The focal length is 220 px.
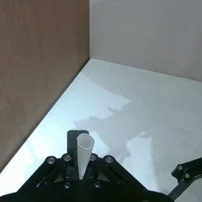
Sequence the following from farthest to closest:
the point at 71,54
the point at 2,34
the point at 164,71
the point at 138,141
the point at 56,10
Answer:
the point at 164,71 > the point at 71,54 > the point at 138,141 > the point at 56,10 > the point at 2,34

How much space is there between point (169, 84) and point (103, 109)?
0.241m

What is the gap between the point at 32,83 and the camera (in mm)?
500

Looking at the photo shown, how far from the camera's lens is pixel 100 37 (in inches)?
30.06

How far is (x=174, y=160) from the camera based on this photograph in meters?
0.523

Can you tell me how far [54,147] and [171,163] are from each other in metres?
0.262

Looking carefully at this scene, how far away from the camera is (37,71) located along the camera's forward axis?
51.0 cm

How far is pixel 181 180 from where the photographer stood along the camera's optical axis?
10.77 inches

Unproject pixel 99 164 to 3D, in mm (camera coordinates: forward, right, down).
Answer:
(154, -1, 43)

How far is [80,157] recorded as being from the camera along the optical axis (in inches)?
6.06

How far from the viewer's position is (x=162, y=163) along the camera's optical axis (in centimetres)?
51.5

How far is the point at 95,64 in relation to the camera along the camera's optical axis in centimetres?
81.2

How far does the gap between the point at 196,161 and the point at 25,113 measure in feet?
1.201

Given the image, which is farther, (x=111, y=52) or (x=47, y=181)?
(x=111, y=52)

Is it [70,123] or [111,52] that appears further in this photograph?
[111,52]

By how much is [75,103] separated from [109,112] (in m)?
0.102

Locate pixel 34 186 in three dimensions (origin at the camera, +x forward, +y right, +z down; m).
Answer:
(0.133, -0.040, 0.052)

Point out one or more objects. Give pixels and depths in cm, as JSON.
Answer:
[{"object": "straw", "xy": [84, 155], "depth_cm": 15.3}]
